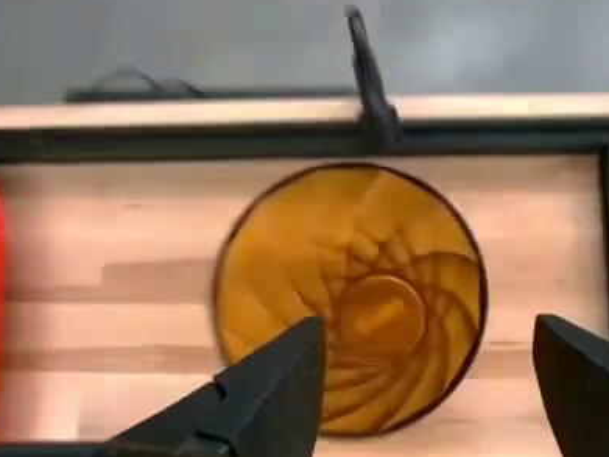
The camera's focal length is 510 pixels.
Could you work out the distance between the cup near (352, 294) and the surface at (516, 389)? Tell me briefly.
~12 cm

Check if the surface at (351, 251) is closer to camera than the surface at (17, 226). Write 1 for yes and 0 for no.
1

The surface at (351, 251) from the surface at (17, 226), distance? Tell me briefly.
It comes to 23 cm.

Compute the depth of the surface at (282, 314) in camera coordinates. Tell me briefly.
Looks like 32 cm.

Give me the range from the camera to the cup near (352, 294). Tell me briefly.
Depth: 32 cm.

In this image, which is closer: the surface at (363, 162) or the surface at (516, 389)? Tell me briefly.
The surface at (516, 389), by the look of it.

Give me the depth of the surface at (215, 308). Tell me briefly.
It's 33 cm away.

